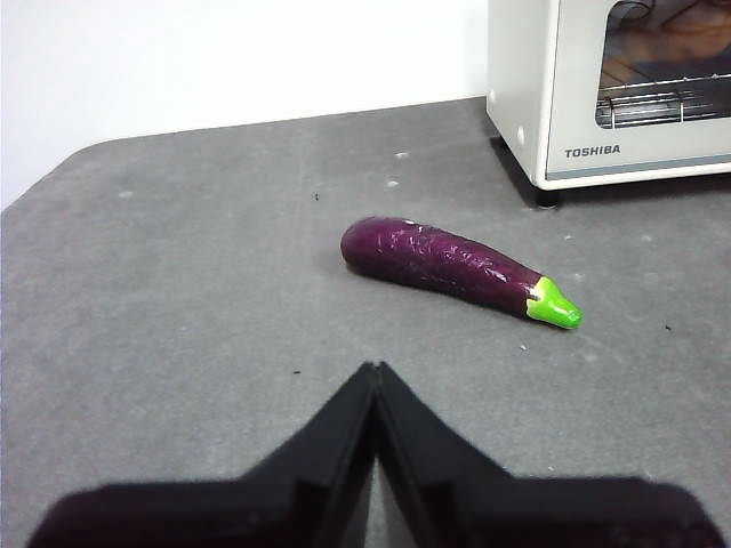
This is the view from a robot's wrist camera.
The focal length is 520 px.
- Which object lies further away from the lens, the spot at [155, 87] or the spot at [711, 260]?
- The spot at [155, 87] is further.
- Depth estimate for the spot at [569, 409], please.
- 26.3cm.
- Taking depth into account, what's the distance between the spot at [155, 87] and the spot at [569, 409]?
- Roughly 67.9cm.
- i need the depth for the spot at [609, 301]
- Close to 32.8cm.
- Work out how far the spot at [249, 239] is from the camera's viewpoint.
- Roughly 45.0cm from the viewpoint.
